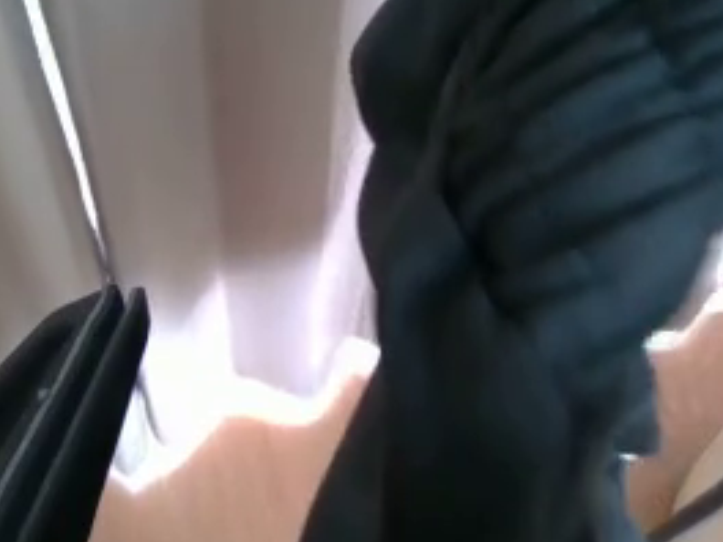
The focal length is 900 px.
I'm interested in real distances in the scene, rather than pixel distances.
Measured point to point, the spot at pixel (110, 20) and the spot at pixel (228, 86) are 11.5 cm apart.
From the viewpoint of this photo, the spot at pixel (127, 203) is 83.5 cm away.
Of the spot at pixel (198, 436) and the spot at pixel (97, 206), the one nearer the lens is the spot at pixel (97, 206).
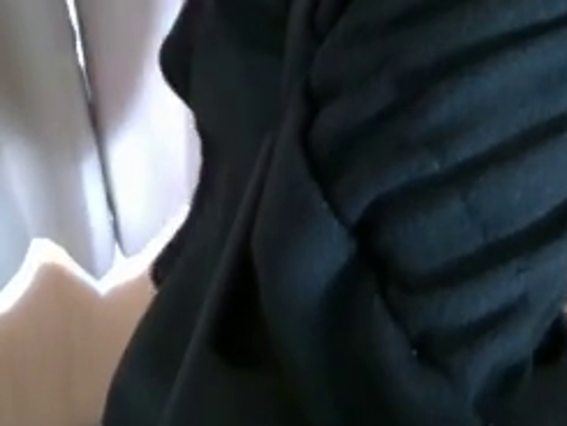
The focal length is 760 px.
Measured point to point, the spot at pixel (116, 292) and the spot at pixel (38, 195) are 27.6 cm apart.
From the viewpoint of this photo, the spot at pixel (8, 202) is 109.3 cm away.
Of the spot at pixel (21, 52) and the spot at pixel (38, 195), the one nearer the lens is the spot at pixel (21, 52).
